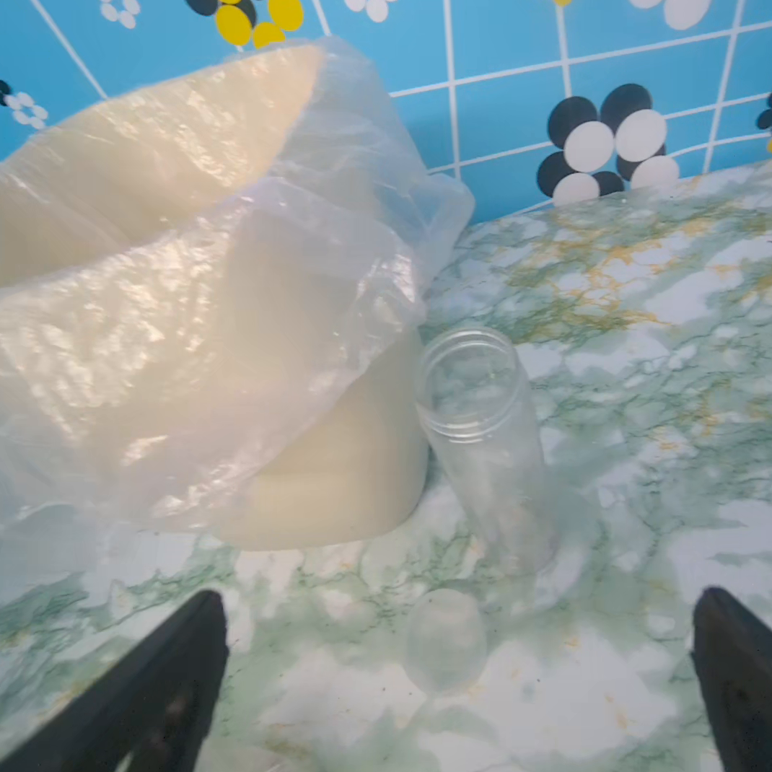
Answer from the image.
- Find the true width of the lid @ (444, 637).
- 0.053 meters
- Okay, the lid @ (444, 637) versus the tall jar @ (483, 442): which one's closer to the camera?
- the tall jar
